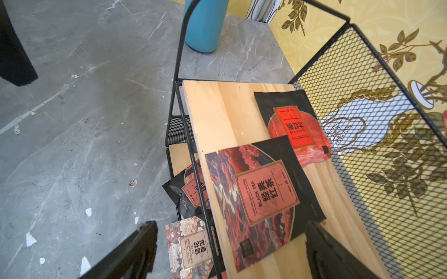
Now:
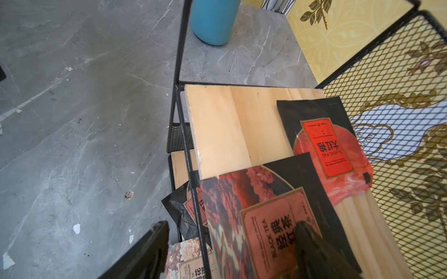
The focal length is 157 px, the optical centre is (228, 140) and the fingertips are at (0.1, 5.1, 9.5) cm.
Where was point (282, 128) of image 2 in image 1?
[259, 113]
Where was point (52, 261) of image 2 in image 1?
[69, 239]
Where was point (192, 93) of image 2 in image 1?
[189, 86]
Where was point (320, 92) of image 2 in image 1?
[291, 87]
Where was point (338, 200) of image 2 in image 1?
[302, 164]
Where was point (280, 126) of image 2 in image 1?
[258, 112]
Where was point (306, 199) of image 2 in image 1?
[285, 168]
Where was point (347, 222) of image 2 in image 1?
[312, 182]
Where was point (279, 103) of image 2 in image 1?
[256, 94]
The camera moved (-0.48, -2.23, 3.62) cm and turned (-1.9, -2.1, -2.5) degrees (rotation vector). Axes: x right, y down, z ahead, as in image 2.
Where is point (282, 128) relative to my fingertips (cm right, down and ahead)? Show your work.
Same point in image 1: (259, 113)
Lens distortion: small, but non-square pixels can throw off triangulation
Depth by eye ≈ 12.9 cm
Right of the camera = (x − centre x) × depth ÷ focal length = (282 − 228) × 12.9 ÷ 157 = 4.4 cm
Down from the camera = (y − centre y) × depth ÷ focal length = (128 − 140) × 12.9 ÷ 157 = -1.0 cm
Offset = (right, down, depth) − fingertips = (4.4, -1.0, 12.9) − (0.1, 5.1, 9.5) = (4.3, -6.1, 3.4) cm
Between the fingers? no
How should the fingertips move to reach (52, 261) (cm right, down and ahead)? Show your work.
Same point in image 1: (69, 239)
Lens distortion: small
Without the rotation = (69, 239) rotated by (1.9, 2.1, 2.5) degrees = (79, 222)
Disparity in y = 222 − 261 = -39 px
Pixels from centre = 222 − 140 = 82 px
Depth = (focal length × move down − pixels from centre × move ahead) ÷ disparity = (157 × (-2.23) − 82 × 3.62) ÷ (-39) = (-350.11 − 296.84) ÷ (-39) = -646.95 ÷ (-39) = 16.6 cm
Right of the camera ≈ -18.7 cm
Down from the camera ≈ 11.9 cm
Offset = (right, down, depth) − fingertips = (-18.7, 11.9, 16.6) − (0.1, 5.1, 9.5) = (-18.8, 6.8, 7.1) cm
Between the fingers? no
